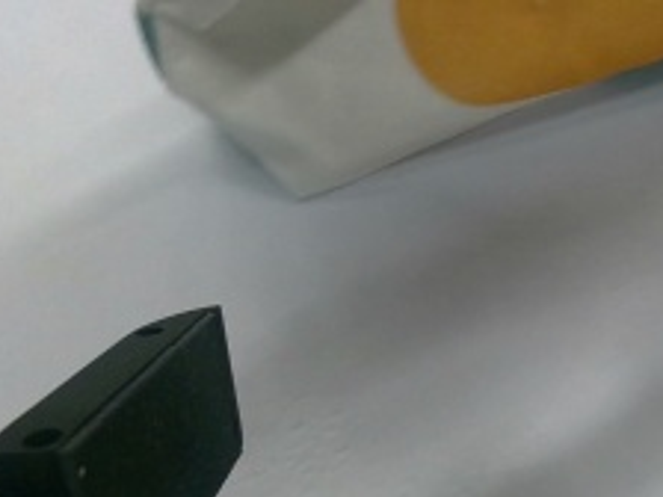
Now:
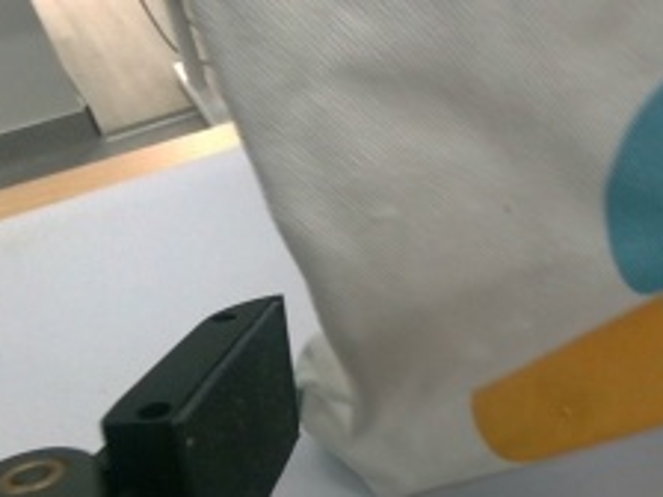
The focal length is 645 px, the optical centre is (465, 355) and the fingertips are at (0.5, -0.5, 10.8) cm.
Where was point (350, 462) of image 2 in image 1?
[242, 137]
